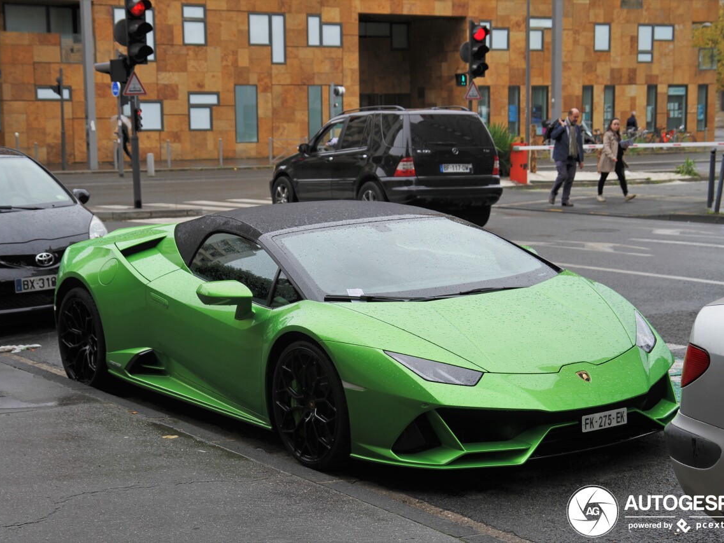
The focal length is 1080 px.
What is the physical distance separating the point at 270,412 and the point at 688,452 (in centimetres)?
236

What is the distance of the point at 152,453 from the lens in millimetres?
5043

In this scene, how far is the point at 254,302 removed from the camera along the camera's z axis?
549 cm

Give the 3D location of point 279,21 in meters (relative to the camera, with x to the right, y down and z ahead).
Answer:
(-3.62, -11.00, 47.39)

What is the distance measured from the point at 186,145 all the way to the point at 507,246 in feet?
134

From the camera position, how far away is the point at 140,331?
6.26m

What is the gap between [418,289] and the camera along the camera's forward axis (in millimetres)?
5360

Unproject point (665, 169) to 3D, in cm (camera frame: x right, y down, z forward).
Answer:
(935, -314, 3322)

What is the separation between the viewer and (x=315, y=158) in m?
17.7

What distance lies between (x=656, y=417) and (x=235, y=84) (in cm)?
4327

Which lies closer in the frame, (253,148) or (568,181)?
(568,181)

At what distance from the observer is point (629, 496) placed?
14.7 ft

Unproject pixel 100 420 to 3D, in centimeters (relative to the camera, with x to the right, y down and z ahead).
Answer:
(-138, 79, 567)

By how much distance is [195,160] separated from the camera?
151 ft

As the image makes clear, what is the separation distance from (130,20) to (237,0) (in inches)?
1159

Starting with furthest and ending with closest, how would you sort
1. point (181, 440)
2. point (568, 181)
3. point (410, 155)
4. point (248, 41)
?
1. point (248, 41)
2. point (568, 181)
3. point (410, 155)
4. point (181, 440)

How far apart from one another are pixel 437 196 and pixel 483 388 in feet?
38.6

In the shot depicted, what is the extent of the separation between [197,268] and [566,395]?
7.94 feet

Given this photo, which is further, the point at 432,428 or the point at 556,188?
the point at 556,188

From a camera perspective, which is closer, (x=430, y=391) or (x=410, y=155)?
(x=430, y=391)

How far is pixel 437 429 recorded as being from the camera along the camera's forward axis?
178 inches

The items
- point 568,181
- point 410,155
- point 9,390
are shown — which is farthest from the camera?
point 568,181

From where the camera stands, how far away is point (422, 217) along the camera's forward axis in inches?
246
